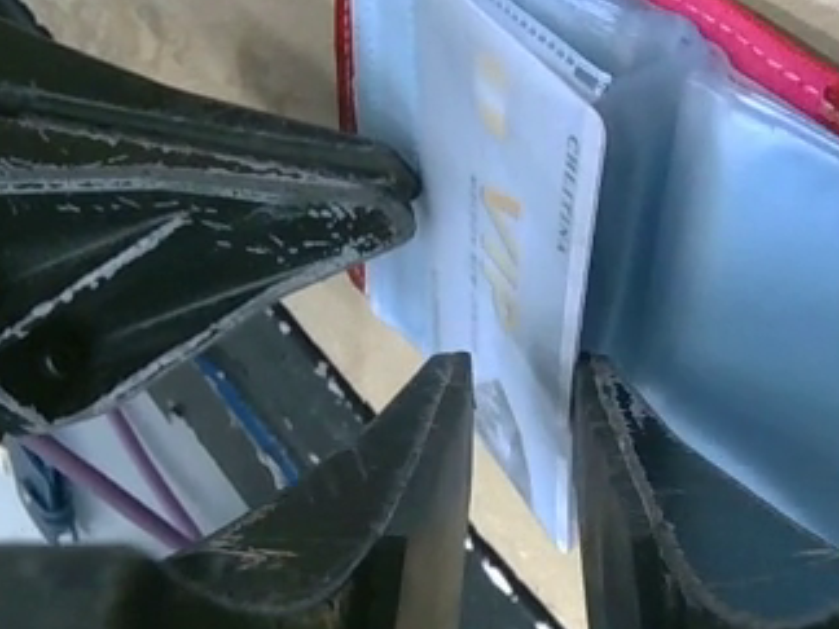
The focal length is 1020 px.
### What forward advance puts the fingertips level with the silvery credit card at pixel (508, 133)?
The forward distance from the fingertips along the gripper's axis to the silvery credit card at pixel (508, 133) is 21mm.

